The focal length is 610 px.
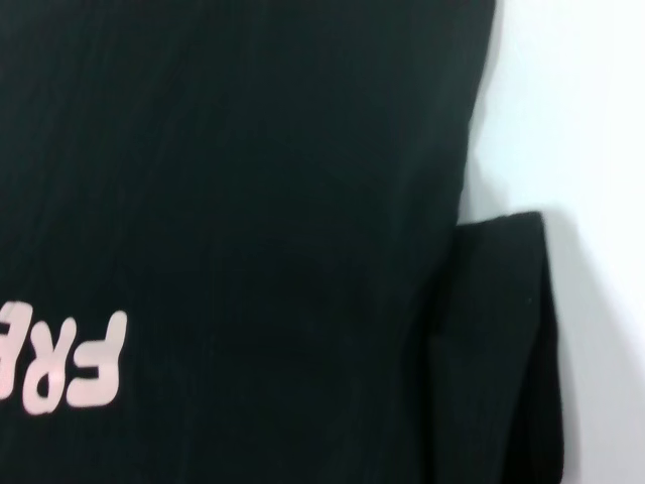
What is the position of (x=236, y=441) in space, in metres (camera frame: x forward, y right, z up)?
(0.264, -0.040, -0.085)

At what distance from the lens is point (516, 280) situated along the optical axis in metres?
0.227

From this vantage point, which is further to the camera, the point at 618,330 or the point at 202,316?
the point at 202,316

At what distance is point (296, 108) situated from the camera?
310mm

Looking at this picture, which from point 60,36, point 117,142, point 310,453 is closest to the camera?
point 310,453

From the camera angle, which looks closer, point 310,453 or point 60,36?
point 310,453

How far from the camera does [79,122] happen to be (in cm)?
39.5

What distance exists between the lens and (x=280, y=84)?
32.1cm

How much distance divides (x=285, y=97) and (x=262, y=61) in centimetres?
3.2

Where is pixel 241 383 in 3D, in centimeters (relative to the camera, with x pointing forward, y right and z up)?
(27.2, -3.9, -6.2)

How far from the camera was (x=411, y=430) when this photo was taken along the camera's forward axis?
0.229 metres

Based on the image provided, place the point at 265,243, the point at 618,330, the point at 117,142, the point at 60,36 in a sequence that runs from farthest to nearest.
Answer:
the point at 60,36
the point at 117,142
the point at 265,243
the point at 618,330

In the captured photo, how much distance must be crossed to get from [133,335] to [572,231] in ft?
0.701

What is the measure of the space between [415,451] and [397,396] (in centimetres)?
2.1

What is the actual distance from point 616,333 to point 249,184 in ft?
0.592

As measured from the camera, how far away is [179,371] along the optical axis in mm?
291

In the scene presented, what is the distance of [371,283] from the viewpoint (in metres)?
0.254

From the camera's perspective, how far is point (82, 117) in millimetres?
395

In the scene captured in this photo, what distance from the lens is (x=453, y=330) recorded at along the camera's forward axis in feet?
0.762

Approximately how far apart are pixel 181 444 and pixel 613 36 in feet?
0.820

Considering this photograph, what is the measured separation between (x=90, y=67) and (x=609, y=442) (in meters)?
0.373

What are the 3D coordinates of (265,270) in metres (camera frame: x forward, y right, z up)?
(0.286, -0.030, -0.013)

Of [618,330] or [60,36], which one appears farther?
[60,36]
